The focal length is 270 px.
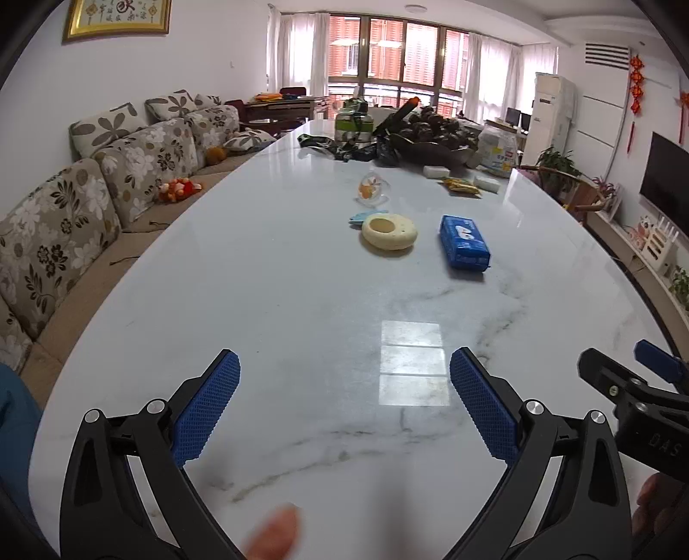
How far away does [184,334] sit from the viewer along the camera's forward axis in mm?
181

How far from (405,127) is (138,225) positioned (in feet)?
4.12

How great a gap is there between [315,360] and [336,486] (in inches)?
3.43

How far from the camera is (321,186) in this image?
41.3 centimetres

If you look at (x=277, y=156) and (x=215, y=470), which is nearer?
(x=215, y=470)

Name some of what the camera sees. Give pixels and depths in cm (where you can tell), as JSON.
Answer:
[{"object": "blue pack", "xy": [464, 241], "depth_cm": 25.6}, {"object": "table", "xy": [280, 301], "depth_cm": 21.6}, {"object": "cream ring", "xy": [389, 232]}]

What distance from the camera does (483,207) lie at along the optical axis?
0.40 meters

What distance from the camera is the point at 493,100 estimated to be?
3.05 metres

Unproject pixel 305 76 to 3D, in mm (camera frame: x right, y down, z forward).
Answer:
(-623, -3111, 3114)

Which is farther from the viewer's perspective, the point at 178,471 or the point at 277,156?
the point at 277,156

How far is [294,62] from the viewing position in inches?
115.43

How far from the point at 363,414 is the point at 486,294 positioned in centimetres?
16.7

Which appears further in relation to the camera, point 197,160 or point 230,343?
point 197,160

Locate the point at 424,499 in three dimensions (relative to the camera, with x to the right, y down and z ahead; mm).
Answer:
(43, 120, 104)

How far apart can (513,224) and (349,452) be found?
1.325 feet

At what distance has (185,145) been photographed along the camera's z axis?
1.34 meters

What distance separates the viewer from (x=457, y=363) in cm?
10.1

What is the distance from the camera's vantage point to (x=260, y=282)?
23.2 centimetres
